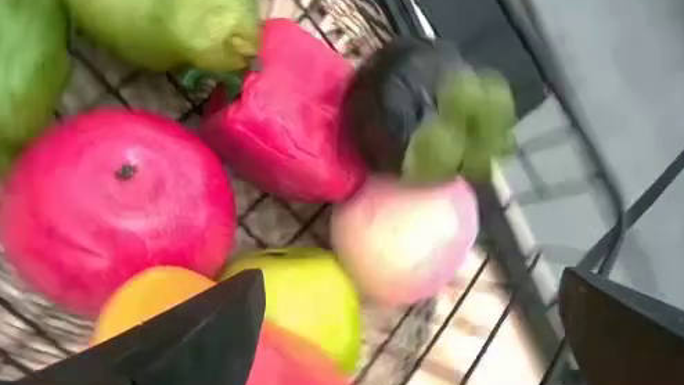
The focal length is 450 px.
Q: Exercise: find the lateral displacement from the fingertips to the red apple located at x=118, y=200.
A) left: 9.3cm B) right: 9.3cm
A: A) left: 9.3cm
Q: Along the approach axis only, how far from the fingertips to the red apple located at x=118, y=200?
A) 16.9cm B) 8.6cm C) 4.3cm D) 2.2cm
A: C) 4.3cm
